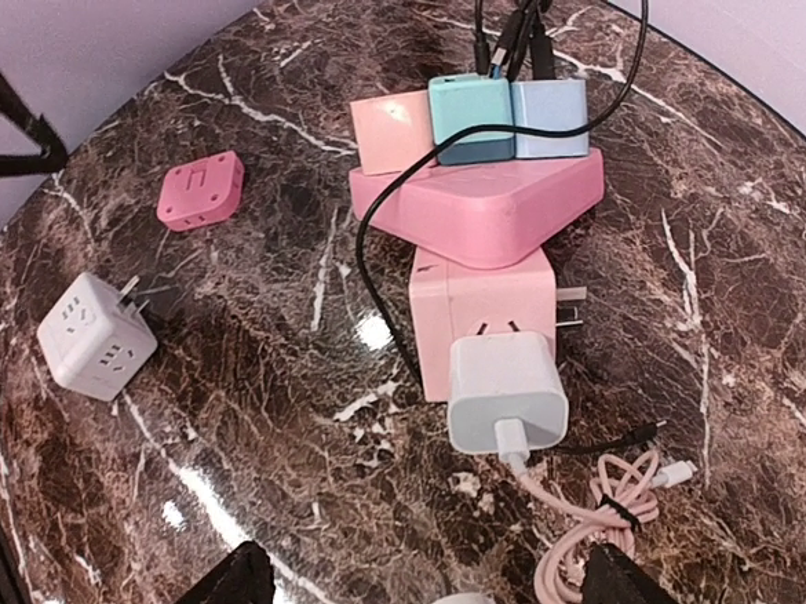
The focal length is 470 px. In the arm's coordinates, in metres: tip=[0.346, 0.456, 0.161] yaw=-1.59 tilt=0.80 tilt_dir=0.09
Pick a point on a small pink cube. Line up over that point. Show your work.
Small pink cube: at (200, 193)
Going straight down, the gripper lands at: (462, 529)
Gap right in the image ≈ -0.179 m
Gap up in the image ≈ 0.213 m
Image right, in the arm's axes = (cos(yaw), sin(yaw)) = (cos(-1.59), sin(-1.59)) = (-0.019, -1.000)
Image up, in the arm's axes = (-sin(yaw), cos(yaw)) = (1.000, -0.019)
Move = gap right · image right + gap up · image up = -0.179 · (-0.019, -1.000) + 0.213 · (1.000, -0.019) = (0.216, 0.175) m
Goal = tip + move = (0.346, 0.456) + (0.216, 0.175) = (0.562, 0.631) m
Length of the move = √(0.216² + 0.175²) = 0.278 m
Already lined up (within 0.02 m)? 0.278 ≥ 0.02, so no
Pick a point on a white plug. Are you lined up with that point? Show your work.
White plug: at (97, 338)
Going straight down, the gripper lands at: (462, 529)
Gap right in the image ≈ -0.208 m
Gap up in the image ≈ 0.092 m
Image right, in the arm's axes = (cos(yaw), sin(yaw)) = (cos(-1.59), sin(-1.59)) = (-0.019, -1.000)
Image up, in the arm's axes = (-sin(yaw), cos(yaw)) = (1.000, -0.019)
Move = gap right · image right + gap up · image up = -0.208 · (-0.019, -1.000) + 0.092 · (1.000, -0.019) = (0.096, 0.206) m
Goal = tip + move = (0.346, 0.456) + (0.096, 0.206) = (0.442, 0.662) m
Length of the move = √(0.096² + 0.206²) = 0.227 m
Lined up (within 0.02 m)? 0.227 ≥ 0.02, so no
